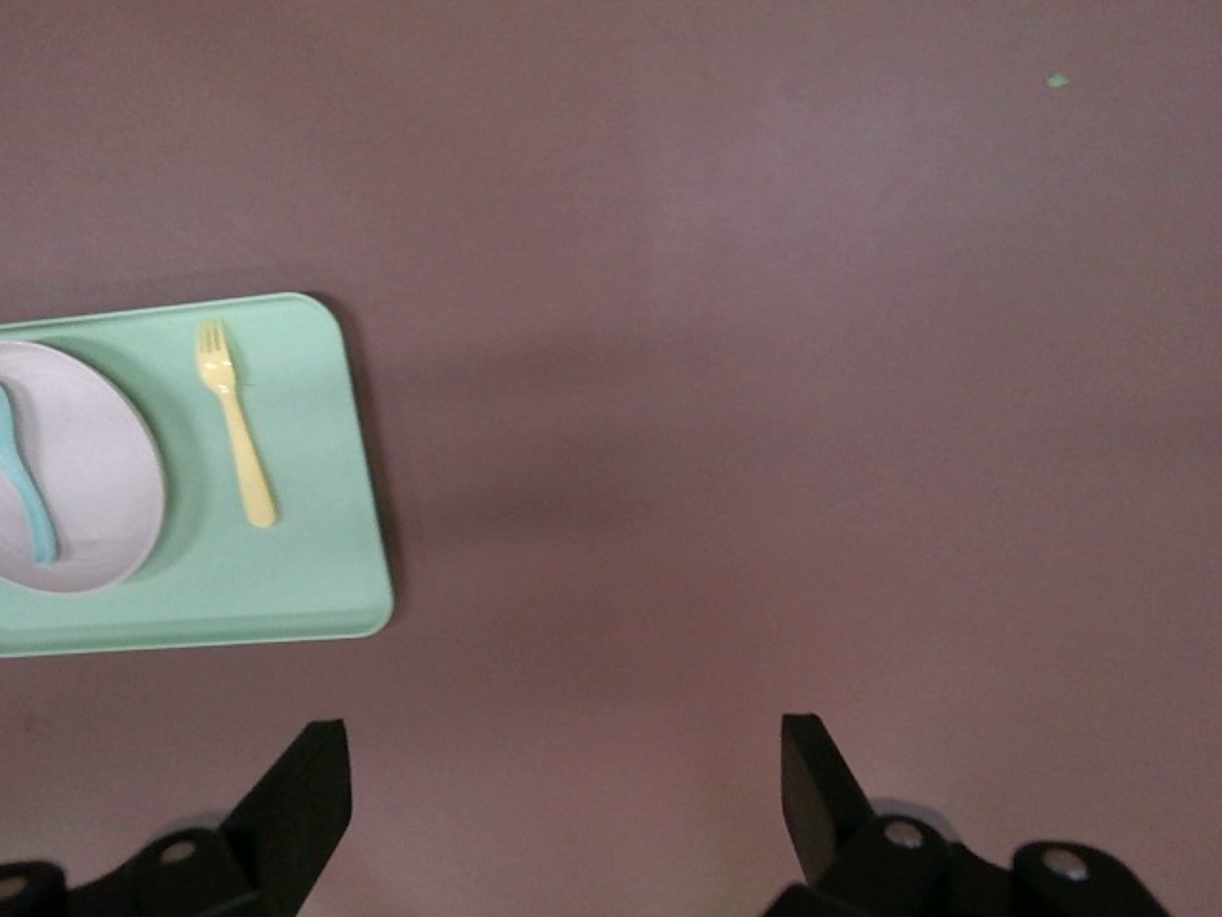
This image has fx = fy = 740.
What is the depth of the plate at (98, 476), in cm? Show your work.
Actual size ≈ 17.8 cm
Opposite edges: (83, 363), (83, 591)
Size in the image = 591 - 363 = 228 px
Distance = focal length * actual size / size in the image = 740 * 17.8 / 228 = 57.8 cm
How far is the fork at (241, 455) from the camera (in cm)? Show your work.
Actual size ≈ 15.8 cm
Opposite edges: (205, 322), (261, 528)
Size in the image = sqrt((261 - 205)^2 + (528 - 322)^2) = 213 px
Distance = focal length * actual size / size in the image = 740 * 15.8 / 213 = 54.9 cm
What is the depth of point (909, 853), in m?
0.099
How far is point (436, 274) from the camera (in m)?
0.507
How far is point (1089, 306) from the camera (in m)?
0.476
